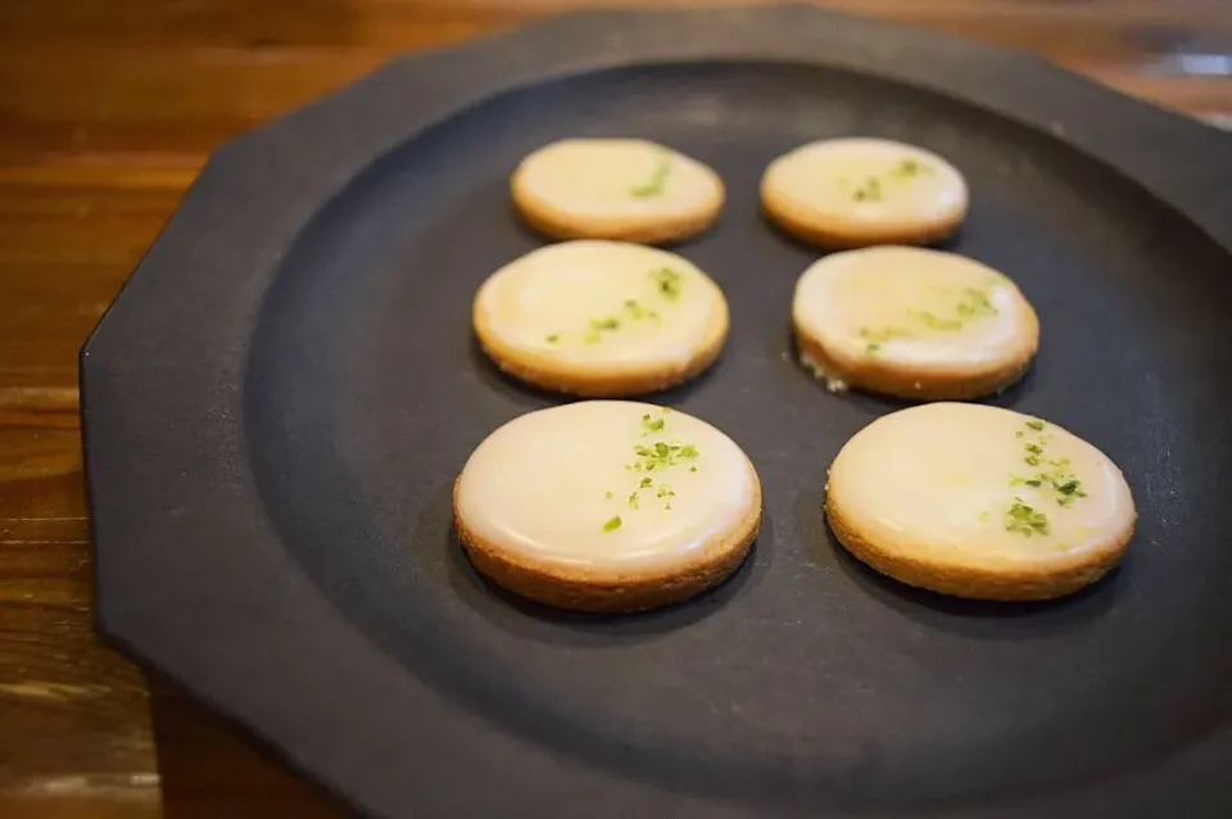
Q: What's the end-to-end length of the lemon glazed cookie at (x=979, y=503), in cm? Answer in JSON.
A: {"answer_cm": 5.5}
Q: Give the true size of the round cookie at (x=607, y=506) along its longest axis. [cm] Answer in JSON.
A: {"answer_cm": 5.5}
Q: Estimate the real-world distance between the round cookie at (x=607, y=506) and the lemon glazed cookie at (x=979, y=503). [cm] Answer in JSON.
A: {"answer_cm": 6.7}
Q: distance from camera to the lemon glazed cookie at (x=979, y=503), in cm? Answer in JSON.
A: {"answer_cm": 31.2}
